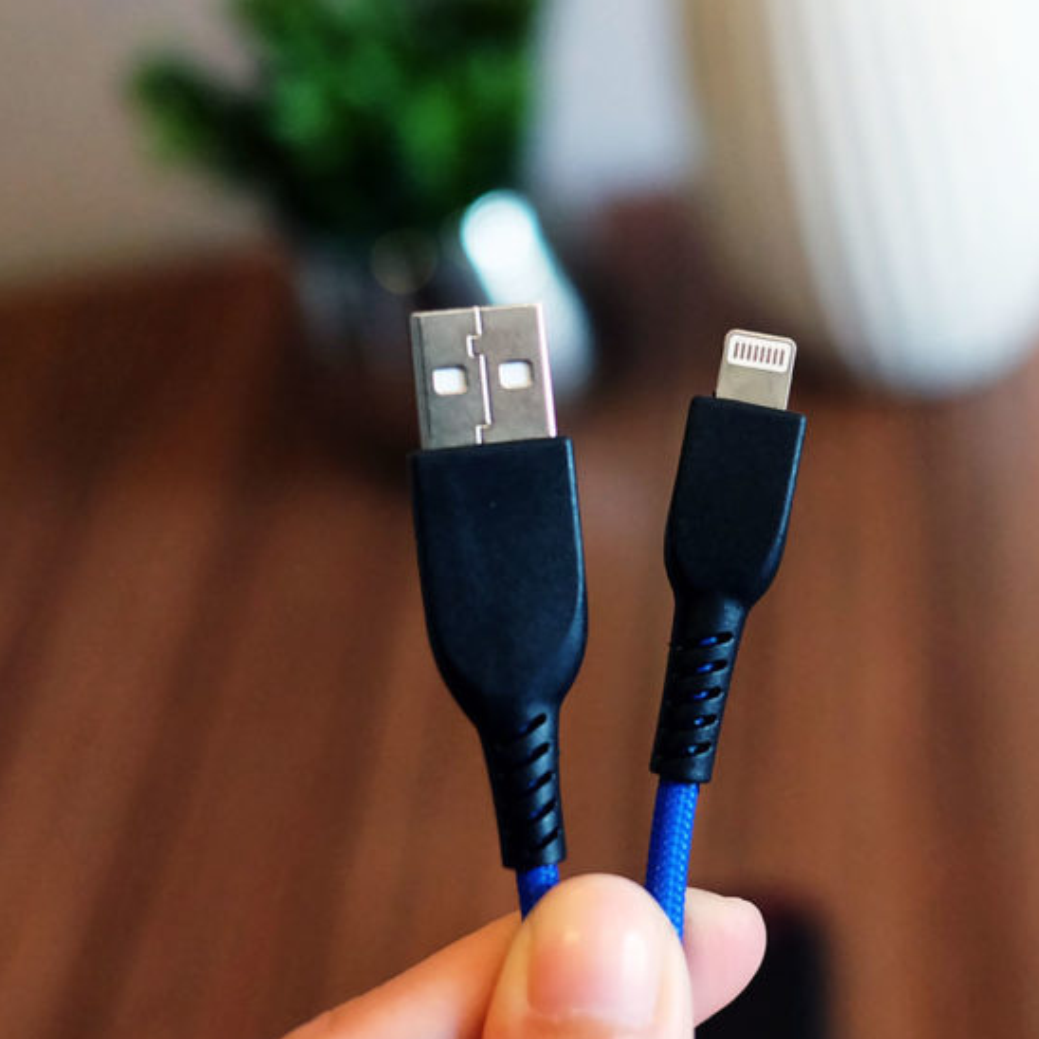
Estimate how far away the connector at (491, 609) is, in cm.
13.3
